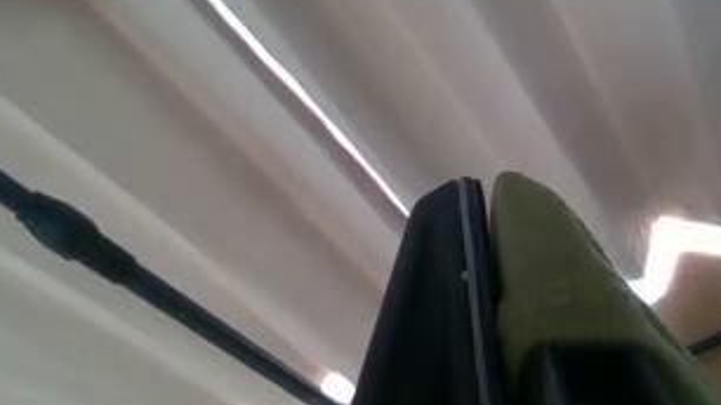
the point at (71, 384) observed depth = 1223 mm.
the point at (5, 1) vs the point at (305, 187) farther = The point at (305, 187).
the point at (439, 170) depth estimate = 989 mm.
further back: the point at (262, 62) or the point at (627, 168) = The point at (627, 168).
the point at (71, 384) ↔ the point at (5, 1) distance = 679 mm.
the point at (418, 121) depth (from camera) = 930 mm.
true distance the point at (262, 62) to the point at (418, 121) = 212 mm.
